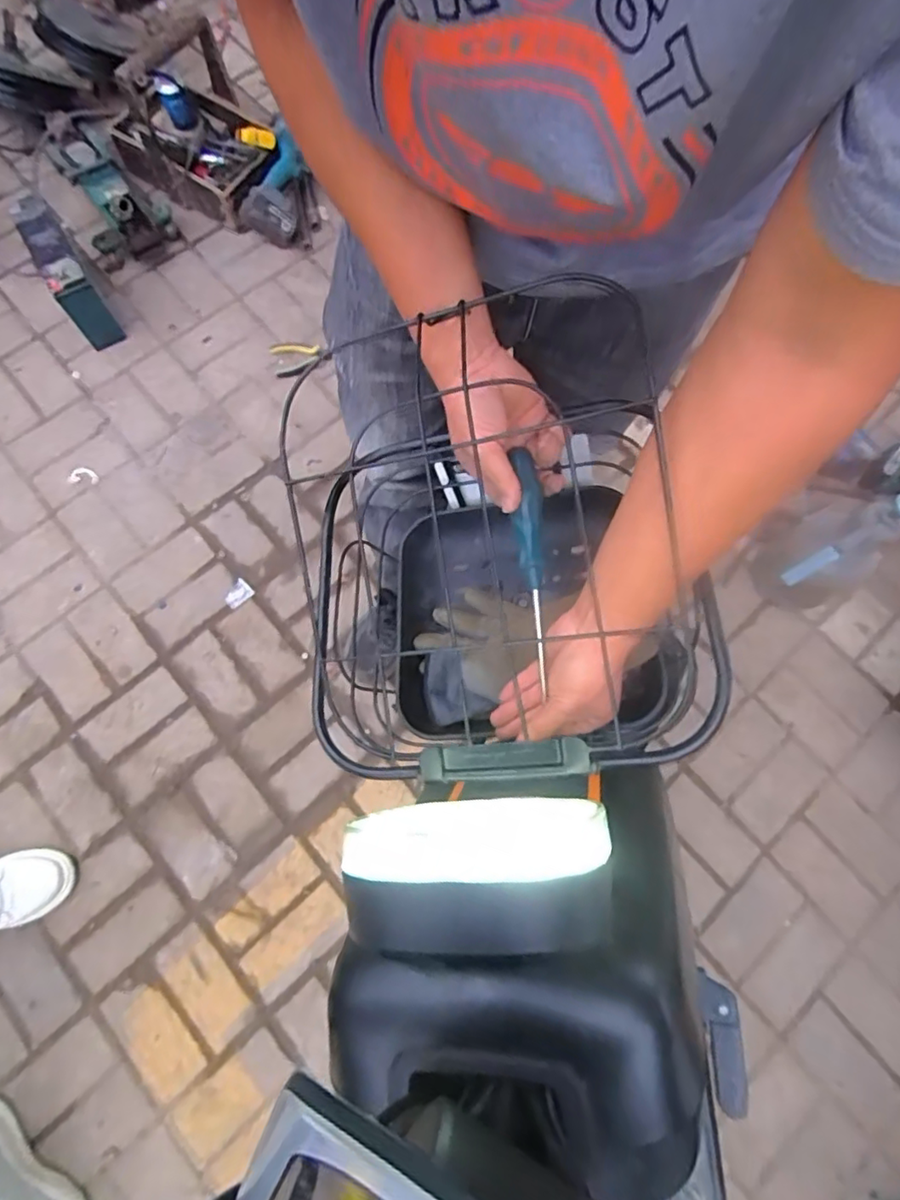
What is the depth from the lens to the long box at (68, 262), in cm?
120.7
